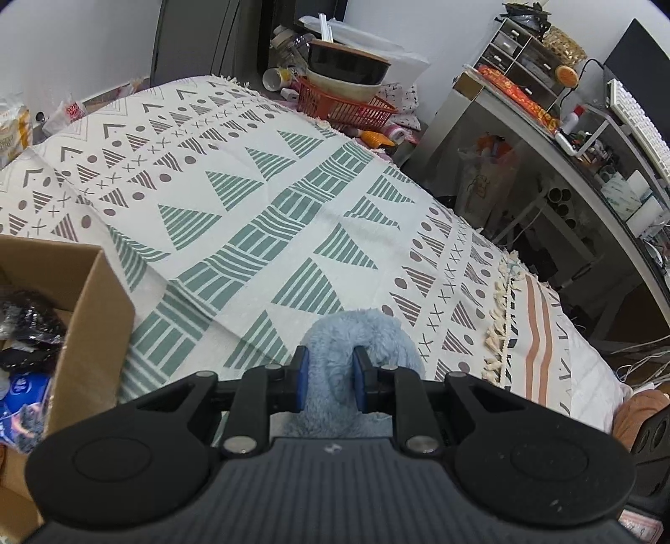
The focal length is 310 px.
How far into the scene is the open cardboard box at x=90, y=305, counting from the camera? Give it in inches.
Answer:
Approximately 5.8 in
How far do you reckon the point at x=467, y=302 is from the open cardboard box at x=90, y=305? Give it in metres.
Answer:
Approximately 0.410 m
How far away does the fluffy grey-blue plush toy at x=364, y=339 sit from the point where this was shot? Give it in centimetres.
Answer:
Approximately 15.1 cm
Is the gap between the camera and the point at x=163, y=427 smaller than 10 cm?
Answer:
Yes
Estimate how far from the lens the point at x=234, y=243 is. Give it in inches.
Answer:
Approximately 12.9 in
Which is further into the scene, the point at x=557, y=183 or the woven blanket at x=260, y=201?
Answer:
The point at x=557, y=183
